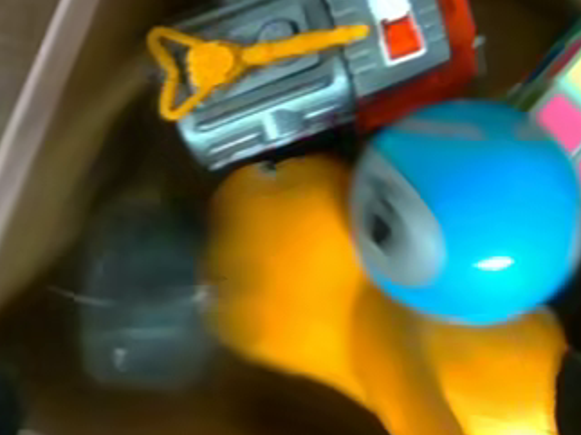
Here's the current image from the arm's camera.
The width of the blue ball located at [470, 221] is 5.6 centimetres.
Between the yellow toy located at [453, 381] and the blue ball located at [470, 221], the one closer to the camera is the blue ball.
